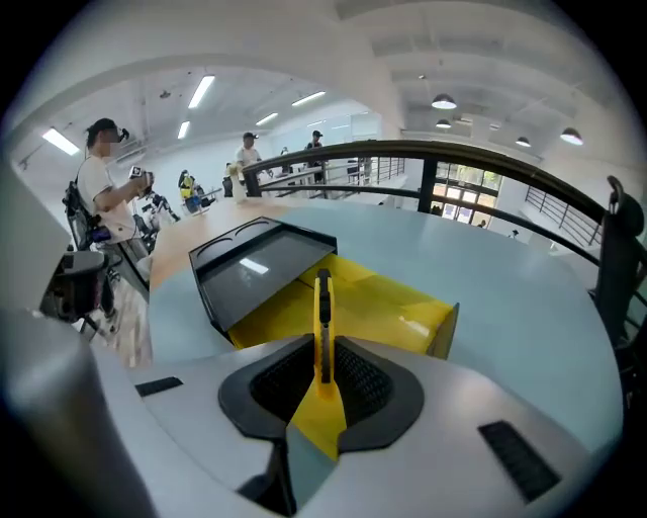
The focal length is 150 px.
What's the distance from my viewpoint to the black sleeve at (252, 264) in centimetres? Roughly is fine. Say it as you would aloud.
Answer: twenty-three centimetres
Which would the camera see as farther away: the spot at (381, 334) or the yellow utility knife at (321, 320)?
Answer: the spot at (381, 334)
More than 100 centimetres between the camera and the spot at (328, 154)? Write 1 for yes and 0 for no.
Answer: 0
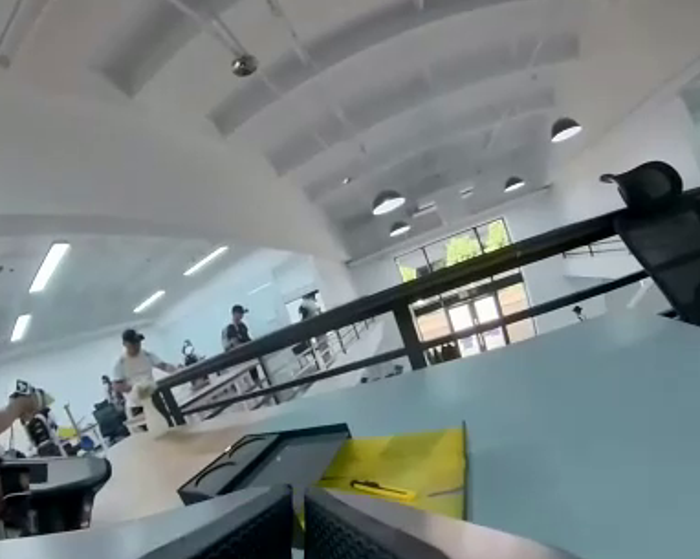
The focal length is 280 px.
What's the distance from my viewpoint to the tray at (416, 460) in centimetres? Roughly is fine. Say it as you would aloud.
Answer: thirty-seven centimetres
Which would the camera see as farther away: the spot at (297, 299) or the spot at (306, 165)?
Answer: the spot at (297, 299)
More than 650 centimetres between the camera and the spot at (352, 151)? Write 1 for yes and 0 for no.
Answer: 0
